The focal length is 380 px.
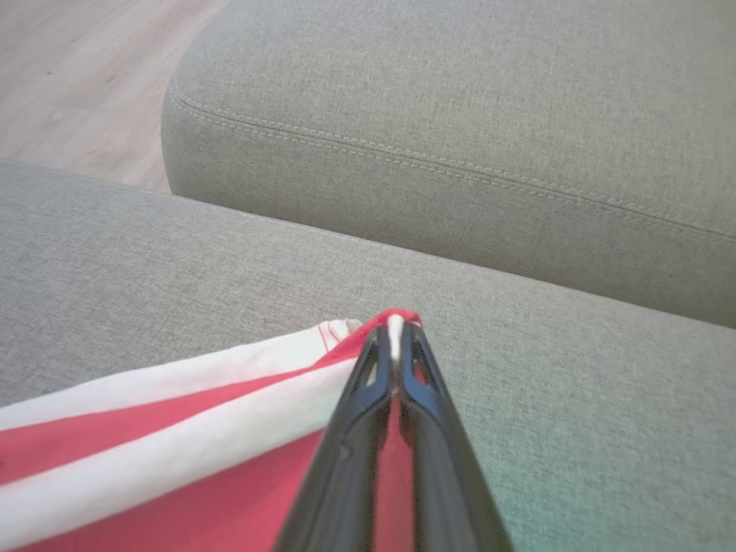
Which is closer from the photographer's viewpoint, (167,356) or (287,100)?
(167,356)

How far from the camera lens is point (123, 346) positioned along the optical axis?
0.15 metres

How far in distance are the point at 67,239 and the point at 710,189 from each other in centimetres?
38.9

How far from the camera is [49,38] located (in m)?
1.01

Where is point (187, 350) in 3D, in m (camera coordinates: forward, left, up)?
(0.151, 0.071, -0.030)

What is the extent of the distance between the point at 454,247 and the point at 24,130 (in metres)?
0.97

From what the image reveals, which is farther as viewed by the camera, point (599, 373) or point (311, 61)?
point (311, 61)

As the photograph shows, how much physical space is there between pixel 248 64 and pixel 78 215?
183 millimetres

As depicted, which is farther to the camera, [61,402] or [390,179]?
[390,179]

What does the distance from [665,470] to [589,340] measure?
5.8 cm

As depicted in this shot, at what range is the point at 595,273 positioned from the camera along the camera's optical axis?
274mm

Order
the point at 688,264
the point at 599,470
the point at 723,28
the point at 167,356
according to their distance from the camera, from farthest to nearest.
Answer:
the point at 723,28, the point at 688,264, the point at 167,356, the point at 599,470

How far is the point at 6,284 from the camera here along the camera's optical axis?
17.0cm

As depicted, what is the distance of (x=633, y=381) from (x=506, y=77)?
234 millimetres

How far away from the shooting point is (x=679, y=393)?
0.15m

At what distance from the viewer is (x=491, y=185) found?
10.67 inches

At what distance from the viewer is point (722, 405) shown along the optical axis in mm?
145

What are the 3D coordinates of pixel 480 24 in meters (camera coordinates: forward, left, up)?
(0.310, -0.090, 0.201)

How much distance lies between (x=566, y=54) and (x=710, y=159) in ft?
0.43

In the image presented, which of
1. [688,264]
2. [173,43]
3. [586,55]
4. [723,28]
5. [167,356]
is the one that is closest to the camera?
[167,356]

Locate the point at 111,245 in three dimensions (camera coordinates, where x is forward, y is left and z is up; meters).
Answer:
(0.186, 0.121, 0.014)

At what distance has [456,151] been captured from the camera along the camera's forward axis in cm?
27.3

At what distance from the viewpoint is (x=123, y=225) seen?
7.71 inches
